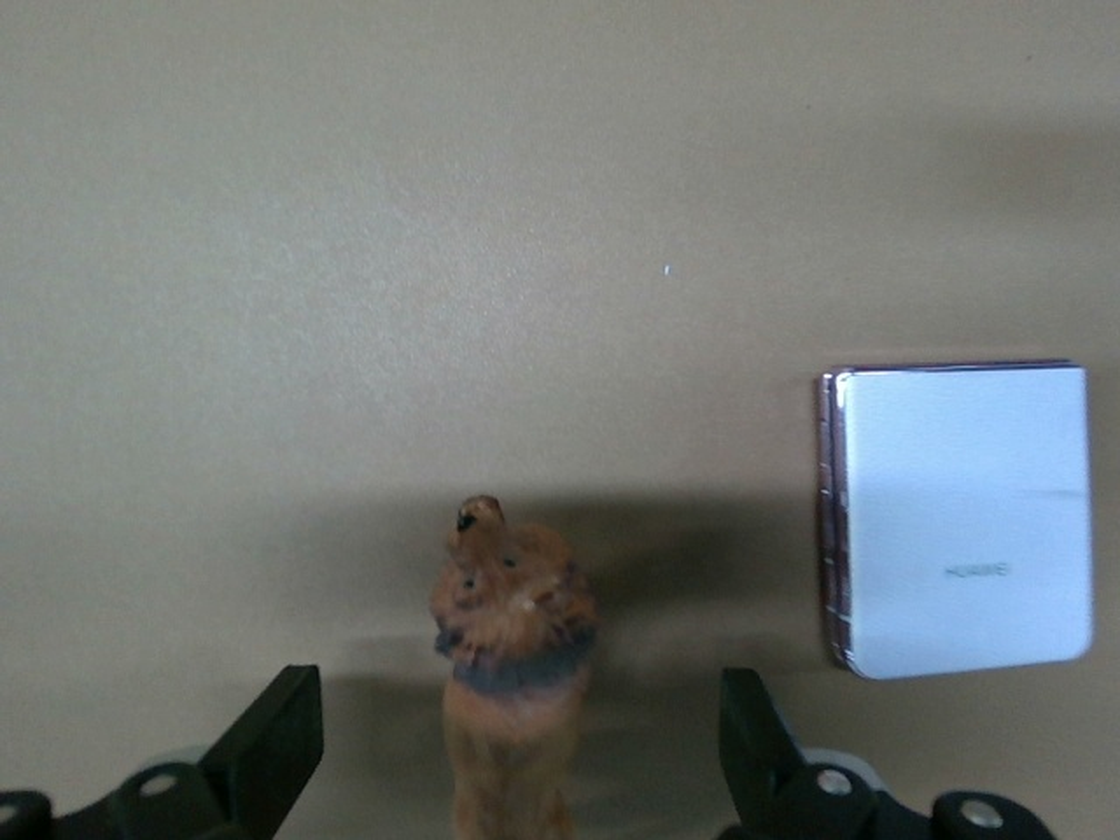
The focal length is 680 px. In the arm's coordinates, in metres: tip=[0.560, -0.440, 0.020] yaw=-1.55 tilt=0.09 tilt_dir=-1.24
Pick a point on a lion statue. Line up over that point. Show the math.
Lion statue: at (510, 657)
Going straight down, the gripper lands at: (522, 684)
Offset right in the picture ≈ -0.003 m
Offset up in the picture ≈ 0.020 m
Picture right, in the arm's axes = (cos(yaw), sin(yaw)) = (cos(-1.55), sin(-1.55)) = (0.021, -1.000)
Picture up, in the arm's axes = (-sin(yaw), cos(yaw)) = (1.000, 0.021)
Move = offset right × picture right + offset up × picture up = -0.003 × (0.021, -1.000) + 0.020 × (1.000, 0.021) = (0.020, 0.003) m
Target = tip + move = (0.560, -0.440) + (0.020, 0.003) = (0.580, -0.437) m
Length of the move = √(0.020² + 0.003²) = 0.02022 m
Already lined up (within 0.02 m)? 0.02022 ≥ 0.02, so no
